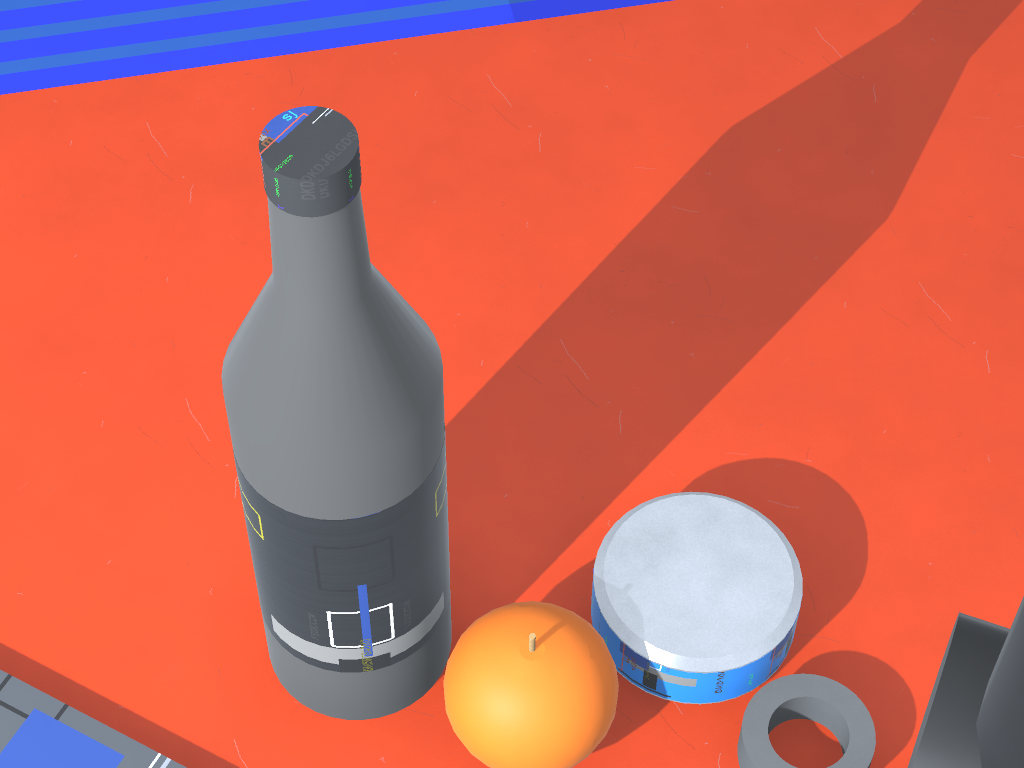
**Is it the can located at (696, 597) or the bottle located at (339, 442) that's farther from the camera? Tell me briefly.**
The can is further away.

**How far is the spot at (751, 716) from me, looking through this camera, in millimeters? Tell me briefly.**
Its depth is about 840 millimeters.

**how far away is the spot at (782, 399) from the camera in this shot
Give it in millimeters. Tell me briefly.**
Its depth is about 955 millimeters.

**What's the camera's distance to the spot at (661, 629), in millimeters? Tell me briefly.**
Estimated at 845 millimeters.

